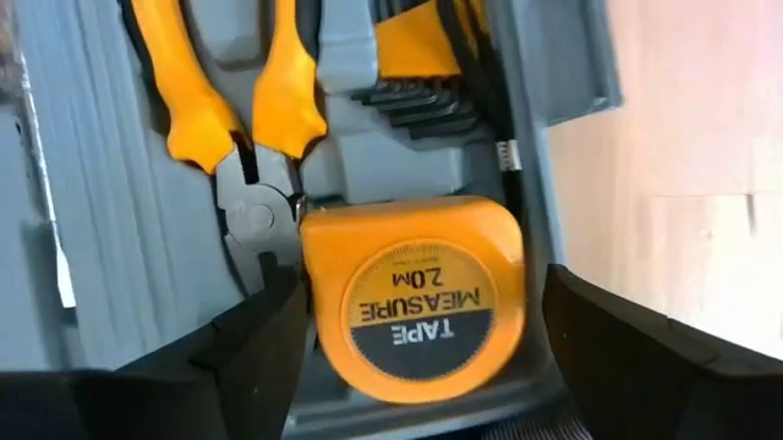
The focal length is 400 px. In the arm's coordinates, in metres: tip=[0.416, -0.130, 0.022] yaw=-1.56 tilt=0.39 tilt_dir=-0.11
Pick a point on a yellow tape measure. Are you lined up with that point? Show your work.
Yellow tape measure: pixel (416, 300)
Spot straight below the gripper: (432, 288)
Offset right in the picture ≈ -0.005 m
Offset up in the picture ≈ -0.002 m
Picture right, in the arm's axes = (cos(yaw), sin(yaw)) = (cos(-1.56), sin(-1.56)) = (0.011, -1.000)
Picture up, in the arm's axes = (-sin(yaw), cos(yaw)) = (1.000, 0.011)
Move = offset right × picture right + offset up × picture up = -0.005 × (0.011, -1.000) + (-0.002) × (1.000, 0.011) = (-0.002, 0.005) m
Target = tip + move = (0.416, -0.130) + (-0.002, 0.005) = (0.414, -0.125) m
Distance to move = √((-0.002)² + 0.005²) = 0.005 m
Lined up (within 0.02 m)? 0.005 < 0.02, so yes
